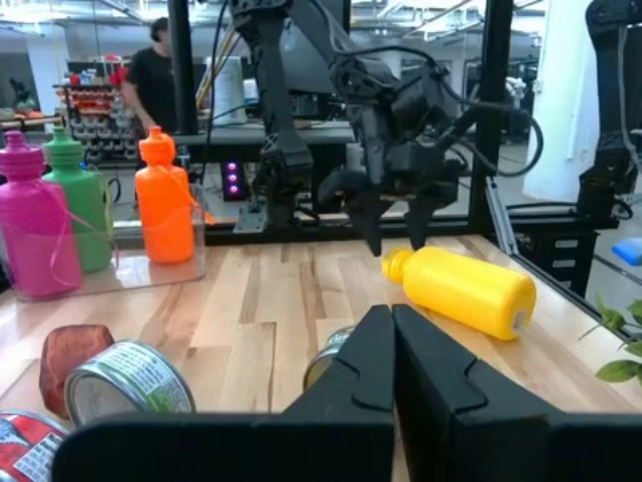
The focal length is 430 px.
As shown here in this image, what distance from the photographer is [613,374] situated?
0.992 ft

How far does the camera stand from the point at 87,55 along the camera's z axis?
12.982 ft

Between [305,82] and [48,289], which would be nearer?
[48,289]

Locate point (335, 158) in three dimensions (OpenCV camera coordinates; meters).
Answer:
(0.038, -0.211, 1.114)

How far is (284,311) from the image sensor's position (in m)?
0.519

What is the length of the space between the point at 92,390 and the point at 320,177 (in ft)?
2.869

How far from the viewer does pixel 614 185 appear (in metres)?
0.775

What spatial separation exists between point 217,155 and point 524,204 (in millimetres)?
690

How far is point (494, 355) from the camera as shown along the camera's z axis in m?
0.415

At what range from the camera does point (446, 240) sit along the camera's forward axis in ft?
2.478

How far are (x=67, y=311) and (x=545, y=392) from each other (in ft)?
1.729

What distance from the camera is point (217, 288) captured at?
588 mm

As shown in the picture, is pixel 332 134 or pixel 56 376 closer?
pixel 56 376

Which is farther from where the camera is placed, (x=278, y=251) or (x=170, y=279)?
(x=278, y=251)

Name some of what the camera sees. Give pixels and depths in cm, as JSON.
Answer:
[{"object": "bottle", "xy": [463, 287], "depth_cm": 45.2}]

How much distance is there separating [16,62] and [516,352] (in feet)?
15.975

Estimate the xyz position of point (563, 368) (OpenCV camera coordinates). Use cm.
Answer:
(22.8, 12.0, 38.8)

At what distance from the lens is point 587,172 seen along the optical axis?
0.791m
